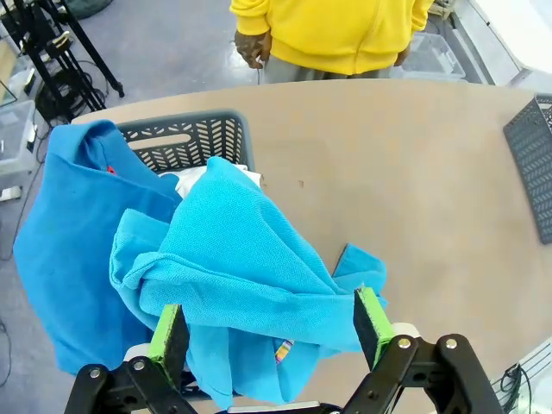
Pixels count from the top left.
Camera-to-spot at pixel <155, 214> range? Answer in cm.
approximately 25.6 cm
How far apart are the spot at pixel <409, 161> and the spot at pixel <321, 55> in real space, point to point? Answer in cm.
approximately 31.5 cm
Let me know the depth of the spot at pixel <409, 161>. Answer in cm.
approximately 49.3 cm
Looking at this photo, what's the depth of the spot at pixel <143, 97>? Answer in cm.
approximately 146.0 cm
